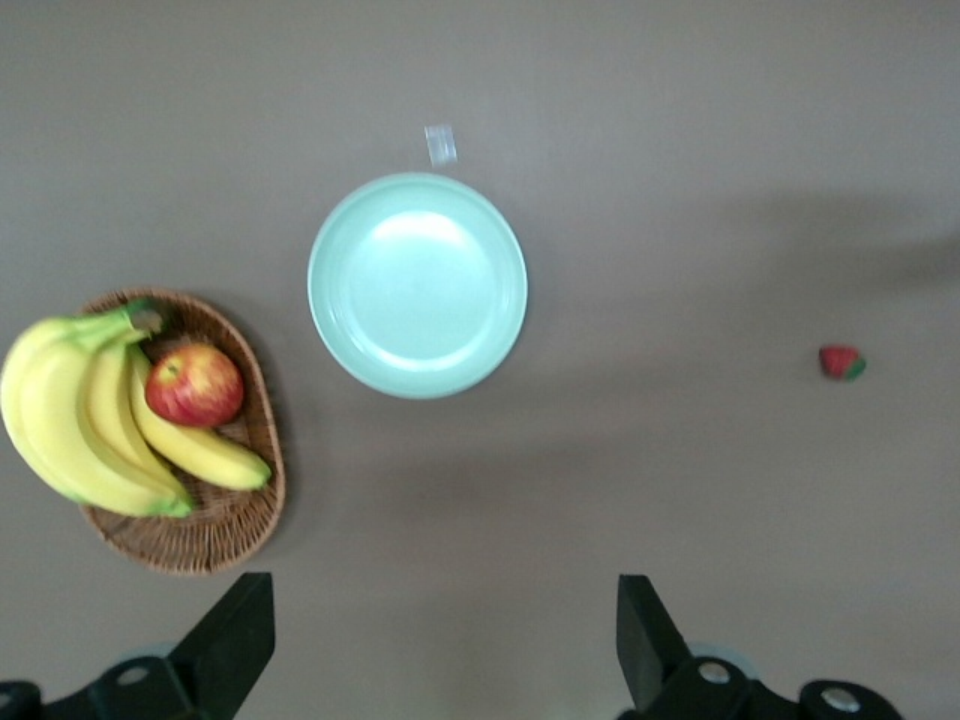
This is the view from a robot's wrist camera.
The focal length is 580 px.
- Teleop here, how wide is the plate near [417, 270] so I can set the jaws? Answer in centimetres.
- I'd say 19.8 centimetres.
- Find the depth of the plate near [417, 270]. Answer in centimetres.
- It's about 53.7 centimetres away.
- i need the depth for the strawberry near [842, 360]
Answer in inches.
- 21.5 inches from the camera.
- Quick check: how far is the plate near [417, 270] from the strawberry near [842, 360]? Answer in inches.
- Around 16.1 inches.
